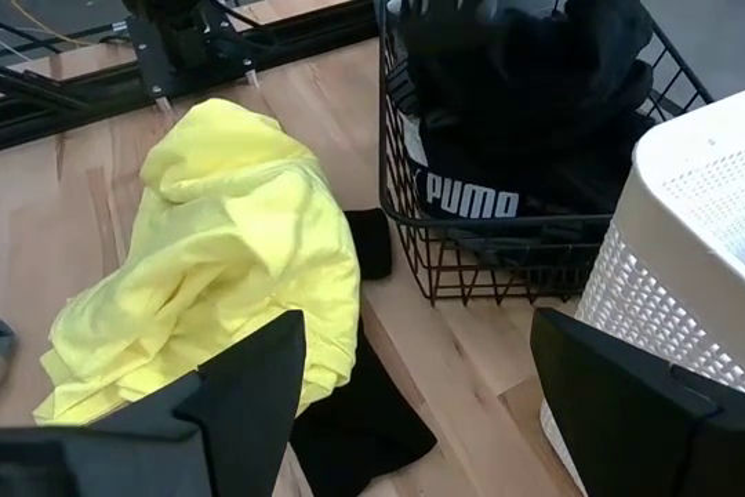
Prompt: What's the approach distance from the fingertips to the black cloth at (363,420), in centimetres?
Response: 13.5 cm

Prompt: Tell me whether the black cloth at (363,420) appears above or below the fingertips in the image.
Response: below

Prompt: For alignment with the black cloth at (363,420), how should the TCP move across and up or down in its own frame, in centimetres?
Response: 2.4 cm to the left, 15.1 cm down

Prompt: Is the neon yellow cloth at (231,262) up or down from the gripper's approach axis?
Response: down

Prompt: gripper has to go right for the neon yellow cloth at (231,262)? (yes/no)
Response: no

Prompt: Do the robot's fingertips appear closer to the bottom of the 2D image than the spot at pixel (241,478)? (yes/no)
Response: no

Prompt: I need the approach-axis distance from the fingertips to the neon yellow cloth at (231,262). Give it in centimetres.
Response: 16.0 cm

